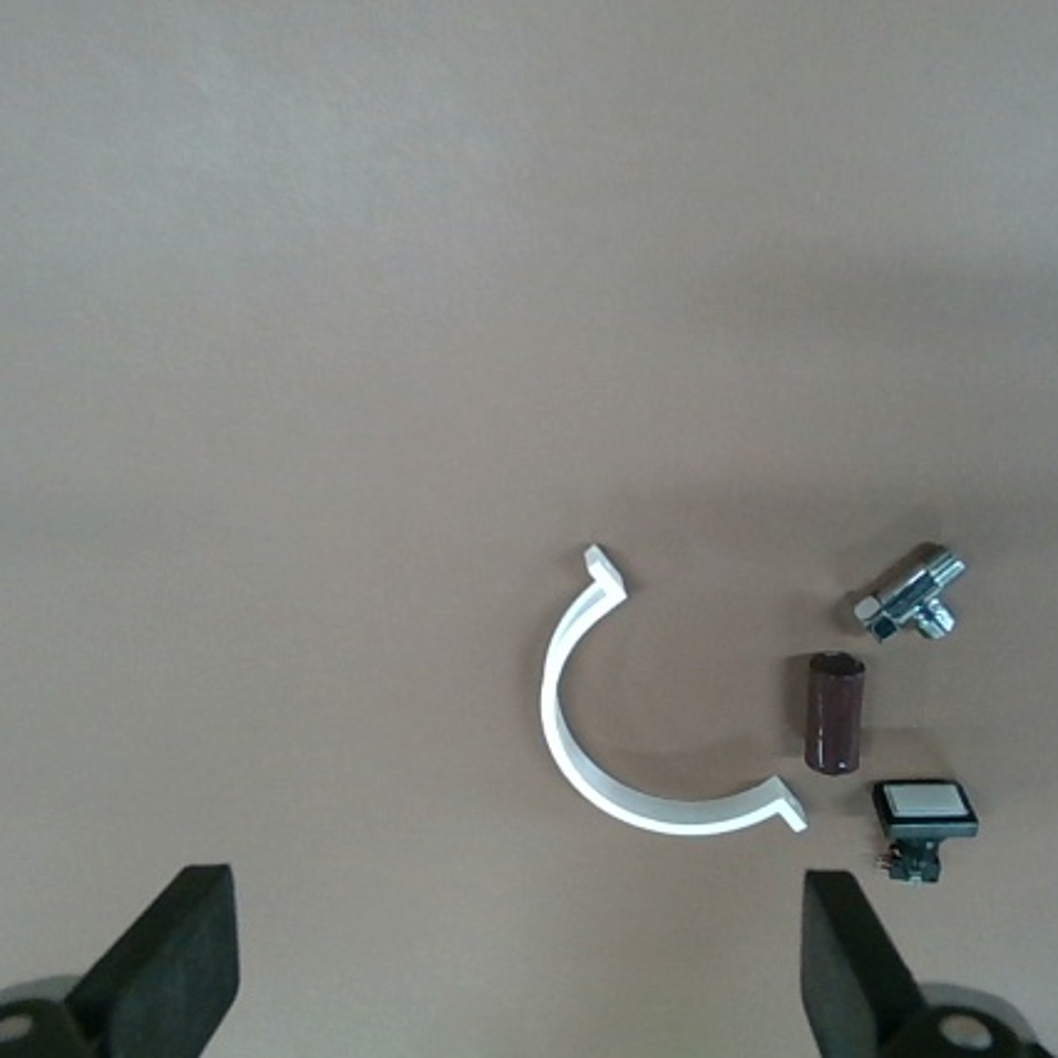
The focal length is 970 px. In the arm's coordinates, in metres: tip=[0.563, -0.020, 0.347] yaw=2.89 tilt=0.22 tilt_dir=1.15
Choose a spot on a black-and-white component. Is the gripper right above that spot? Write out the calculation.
Black-and-white component: at (925, 813)
Where the gripper would land: (581, 479)
Offset right in the image ≈ 0.185 m
Offset up in the image ≈ -0.187 m
Image right, in the arm's axes = (cos(yaw), sin(yaw)) = (cos(2.89), sin(2.89)) = (-0.969, 0.249)
Image up, in the arm's axes = (-sin(yaw), cos(yaw)) = (-0.249, -0.969)
Move = offset right × image right + offset up × image up = 0.185 × (-0.969, 0.249) + (-0.187) × (-0.249, -0.969) = (-0.133, 0.227) m
Target = tip + move = (0.563, -0.020) + (-0.133, 0.227) = (0.430, 0.207) m
Distance to move = √((-0.133)² + 0.227²) = 0.263 m
Lined up (within 0.02 m)? 0.263 ≥ 0.02, so no
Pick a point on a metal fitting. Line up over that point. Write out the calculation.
Metal fitting: at (907, 594)
Where the gripper would land: (581, 479)
Offset right in the image ≈ 0.166 m
Offset up in the image ≈ -0.060 m
Image right, in the arm's axes = (cos(yaw), sin(yaw)) = (cos(2.89), sin(2.89)) = (-0.969, 0.249)
Image up, in the arm's axes = (-sin(yaw), cos(yaw)) = (-0.249, -0.969)
Move = offset right × image right + offset up × image up = 0.166 × (-0.969, 0.249) + (-0.060) × (-0.249, -0.969) = (-0.146, 0.099) m
Target = tip + move = (0.563, -0.020) + (-0.146, 0.099) = (0.417, 0.079) m
Distance to move = √((-0.146)² + 0.099²) = 0.176 m
Lined up before moving (within 0.02 m)? 0.176 ≥ 0.02, so no
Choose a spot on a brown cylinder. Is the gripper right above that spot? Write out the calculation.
Brown cylinder: at (835, 711)
Where the gripper would land: (581, 479)
Offset right in the image ≈ 0.133 m
Offset up in the image ≈ -0.124 m
Image right, in the arm's axes = (cos(yaw), sin(yaw)) = (cos(2.89), sin(2.89)) = (-0.969, 0.249)
Image up, in the arm's axes = (-sin(yaw), cos(yaw)) = (-0.249, -0.969)
Move = offset right × image right + offset up × image up = 0.133 × (-0.969, 0.249) + (-0.124) × (-0.249, -0.969) = (-0.098, 0.153) m
Target = tip + move = (0.563, -0.020) + (-0.098, 0.153) = (0.465, 0.133) m
Distance to move = √((-0.098)² + 0.153²) = 0.182 m
Lined up (within 0.02 m)? 0.182 ≥ 0.02, so no
